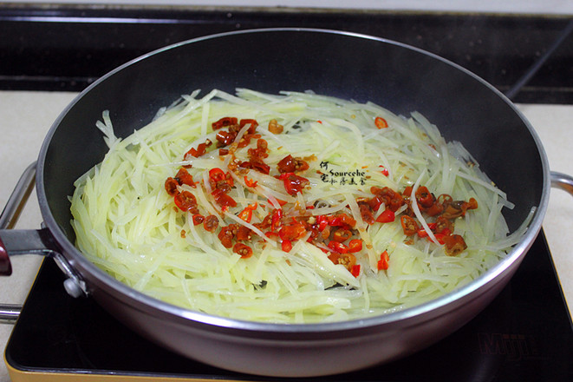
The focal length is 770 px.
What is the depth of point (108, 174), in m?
0.45
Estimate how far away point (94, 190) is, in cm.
44.2
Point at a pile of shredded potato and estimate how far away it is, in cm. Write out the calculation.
Location: (286, 207)
Edges: (71, 200), (522, 228)
Size in the image = sqrt((522 - 71)**2 + (228 - 200)**2) = 452 px
Actual size ~ 25.5 cm
Depth = focal length * actual size / size in the image = 770 * 25.5 / 452 = 43.4 cm
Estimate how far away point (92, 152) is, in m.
0.47
